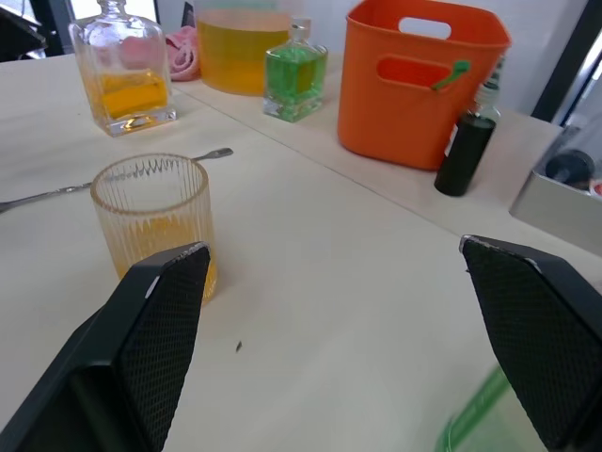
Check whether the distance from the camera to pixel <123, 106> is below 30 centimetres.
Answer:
No.
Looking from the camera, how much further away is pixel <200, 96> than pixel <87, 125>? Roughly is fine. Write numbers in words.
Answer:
Eleven centimetres.
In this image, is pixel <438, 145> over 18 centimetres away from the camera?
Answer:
Yes.
